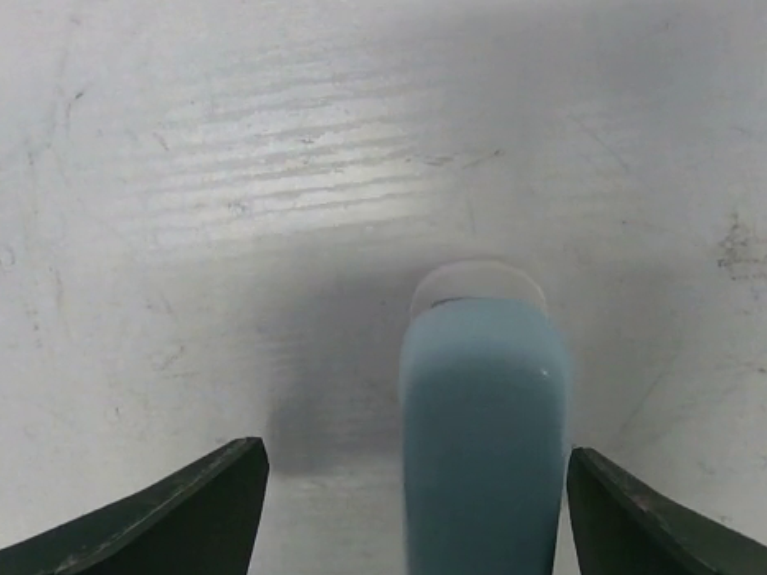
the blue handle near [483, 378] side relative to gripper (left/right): right
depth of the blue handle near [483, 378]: 10 cm
